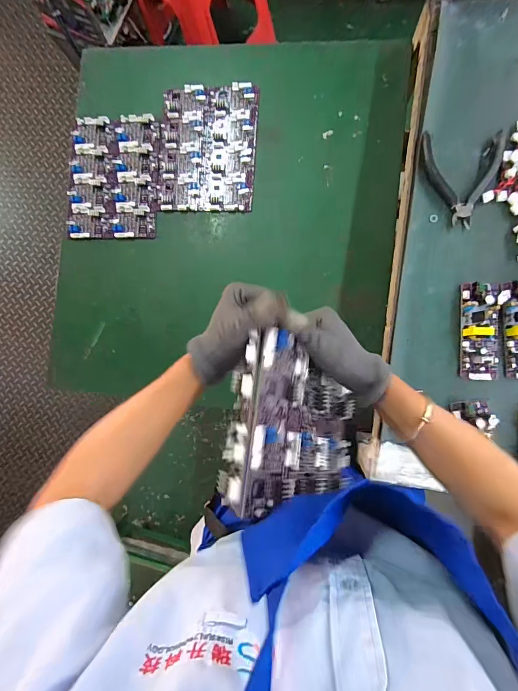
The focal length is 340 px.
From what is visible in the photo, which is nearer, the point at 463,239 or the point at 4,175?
the point at 463,239

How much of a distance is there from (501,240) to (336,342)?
0.366 m

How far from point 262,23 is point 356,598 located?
1594 millimetres

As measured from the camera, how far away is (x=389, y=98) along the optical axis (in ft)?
2.004

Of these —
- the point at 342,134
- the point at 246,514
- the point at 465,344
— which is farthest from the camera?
the point at 342,134

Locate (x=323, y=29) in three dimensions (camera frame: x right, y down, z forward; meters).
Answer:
(0.267, -1.306, 1.403)

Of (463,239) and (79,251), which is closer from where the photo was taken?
(463,239)

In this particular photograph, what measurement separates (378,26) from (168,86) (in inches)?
47.87

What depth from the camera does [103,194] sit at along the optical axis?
2.191ft

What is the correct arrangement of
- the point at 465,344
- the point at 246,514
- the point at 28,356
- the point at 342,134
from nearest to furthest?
the point at 246,514 → the point at 465,344 → the point at 342,134 → the point at 28,356

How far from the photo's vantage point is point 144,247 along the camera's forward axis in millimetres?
659

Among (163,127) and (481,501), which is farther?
(163,127)

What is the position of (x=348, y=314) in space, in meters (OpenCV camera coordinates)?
(0.162, -0.055, 0.608)

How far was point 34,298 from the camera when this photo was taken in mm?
1447

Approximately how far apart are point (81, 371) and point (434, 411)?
0.612 m

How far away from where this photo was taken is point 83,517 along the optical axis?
29.5 centimetres

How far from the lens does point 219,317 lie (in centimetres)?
35.4

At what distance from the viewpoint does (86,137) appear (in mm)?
678

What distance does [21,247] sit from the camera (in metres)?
1.460

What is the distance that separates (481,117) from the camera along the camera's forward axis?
532mm

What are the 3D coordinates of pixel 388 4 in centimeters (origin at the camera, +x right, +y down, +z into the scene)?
(49.4, -129.9, 129.8)

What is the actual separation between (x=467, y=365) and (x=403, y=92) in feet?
1.627

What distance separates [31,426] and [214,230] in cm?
137.4
